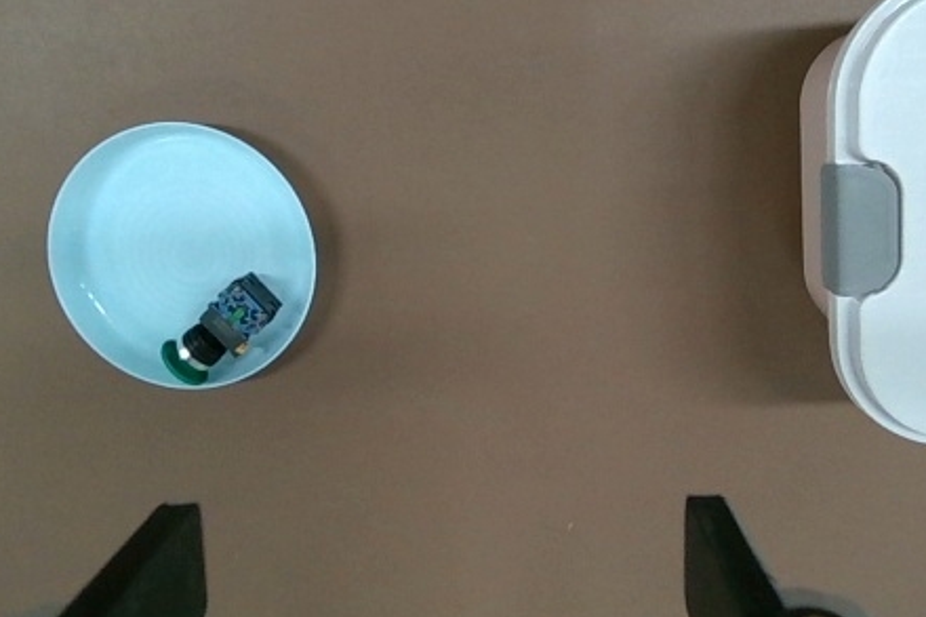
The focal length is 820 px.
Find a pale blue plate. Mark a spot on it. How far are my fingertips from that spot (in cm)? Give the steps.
Where the fingertips would meet: pixel (449, 515), depth ≈ 16.4 cm
Pale blue plate: pixel (173, 209), depth ≈ 56.4 cm
Ahead = object depth - fingertip depth = 56.4 - 16.4 = 40.0 cm
Right of the fingertips ≈ -21.7 cm
Down from the fingertips ≈ -6.1 cm
Straight-line distance = sqrt(ahead^2 + right^2 + down^2) = sqrt(40.0^2 + (-21.7)^2 + (-6.1)^2) = 45.9 cm
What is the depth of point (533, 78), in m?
0.541
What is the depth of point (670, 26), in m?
0.532
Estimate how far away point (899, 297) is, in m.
0.398
